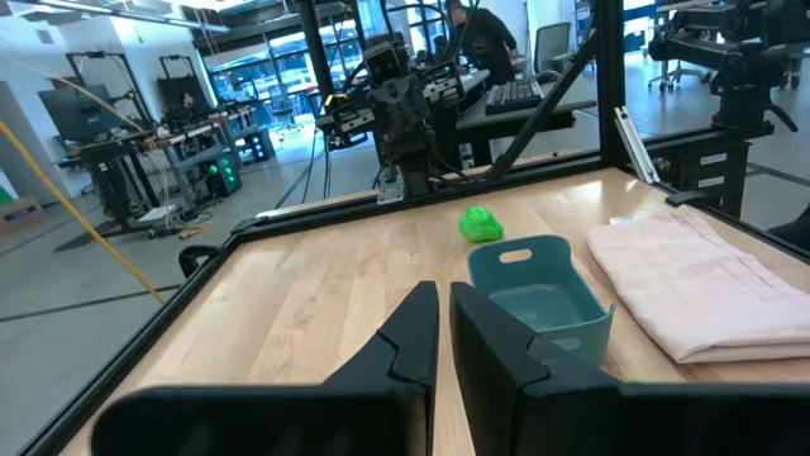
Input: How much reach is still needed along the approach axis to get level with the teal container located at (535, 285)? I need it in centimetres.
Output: To be level with the teal container, the gripper must still advance 30 centimetres.
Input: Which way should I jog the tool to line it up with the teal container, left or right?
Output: To center on the teal container, the arm must translate right.
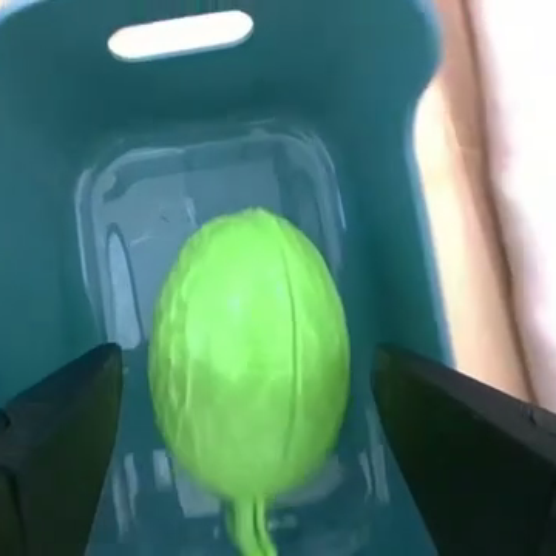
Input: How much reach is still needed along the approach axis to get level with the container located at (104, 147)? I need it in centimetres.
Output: To be level with the container, the gripper must still advance 6 centimetres.
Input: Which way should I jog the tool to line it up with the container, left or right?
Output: To center on the container, the arm must translate left.
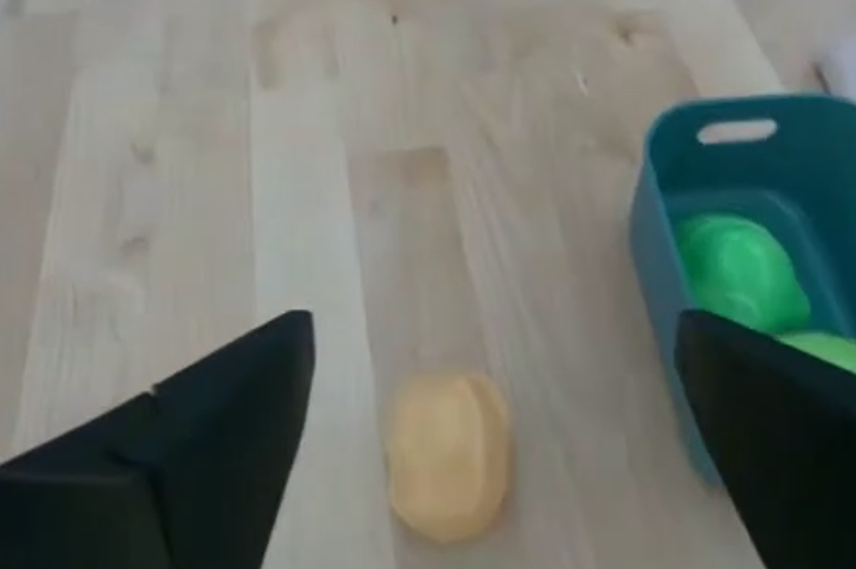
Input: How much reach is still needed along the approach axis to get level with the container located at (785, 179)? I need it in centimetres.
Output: To be level with the container, the gripper must still advance 18 centimetres.
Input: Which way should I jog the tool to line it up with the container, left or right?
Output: To center on the container, the arm must translate right.
